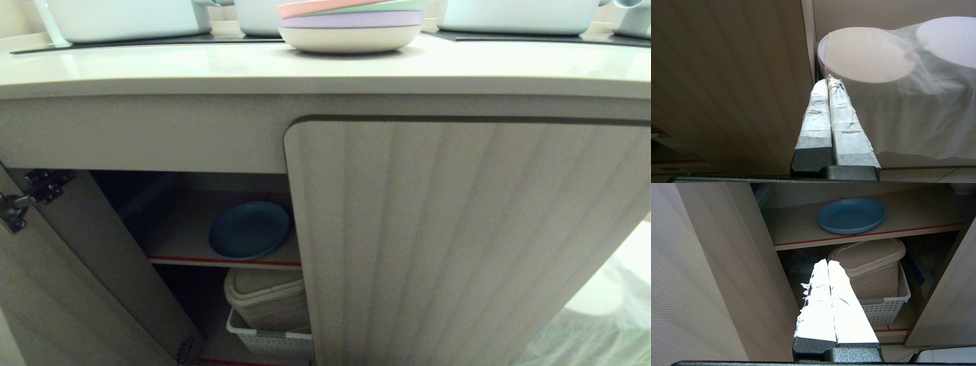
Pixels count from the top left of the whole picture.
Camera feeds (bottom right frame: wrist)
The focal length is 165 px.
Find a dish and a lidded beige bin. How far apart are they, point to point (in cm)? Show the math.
Dish: pixel (851, 215), depth ≈ 51.3 cm
Lidded beige bin: pixel (869, 262), depth ≈ 49.2 cm
Difference across the image ≈ 15.5 cm
Depth difference = 51.3 - 49.2 = 2.1 cm
Straight-line distance = sqrt(difference across the image^2 + depth difference^2) = sqrt(15.5^2 + 2.1^2) = 15.6 cm
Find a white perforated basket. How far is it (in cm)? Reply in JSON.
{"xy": [887, 307], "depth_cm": 57.7}
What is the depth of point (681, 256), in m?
0.18
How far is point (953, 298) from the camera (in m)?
0.42
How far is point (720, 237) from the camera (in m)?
0.24
